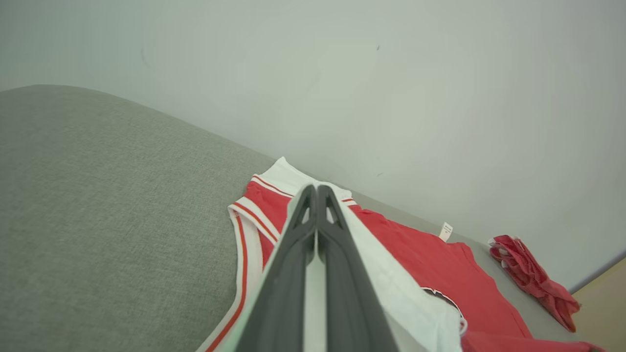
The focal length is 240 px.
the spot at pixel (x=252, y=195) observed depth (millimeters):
241
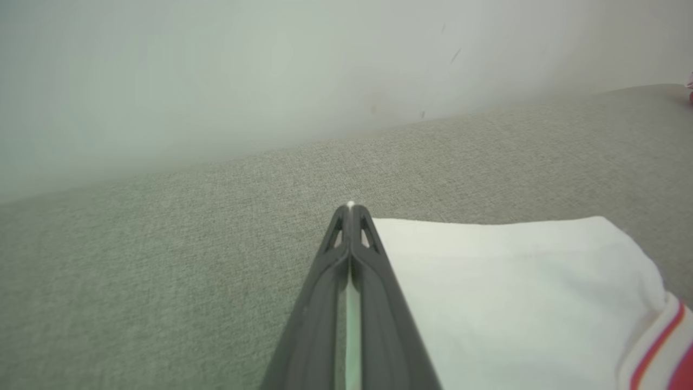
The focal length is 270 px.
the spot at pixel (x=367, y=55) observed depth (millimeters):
300
